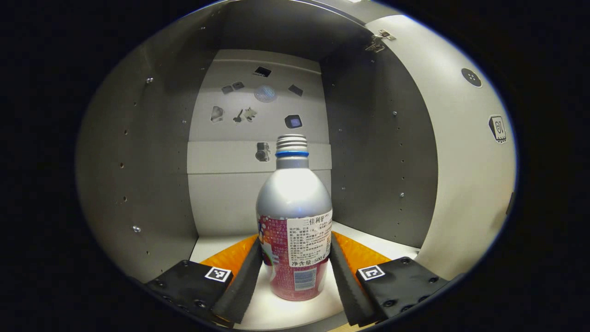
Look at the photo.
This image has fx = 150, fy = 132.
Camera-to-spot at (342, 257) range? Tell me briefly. 3.4 inches.
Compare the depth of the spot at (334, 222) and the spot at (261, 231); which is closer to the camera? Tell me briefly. The spot at (261, 231), by the look of it.
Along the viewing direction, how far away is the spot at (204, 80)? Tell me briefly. Around 10.4 inches.
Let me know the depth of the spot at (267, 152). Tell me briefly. The depth is 12.6 inches.
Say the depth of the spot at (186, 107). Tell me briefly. It's roughly 8.2 inches from the lens.
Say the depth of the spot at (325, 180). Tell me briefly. Its depth is about 14.9 inches.
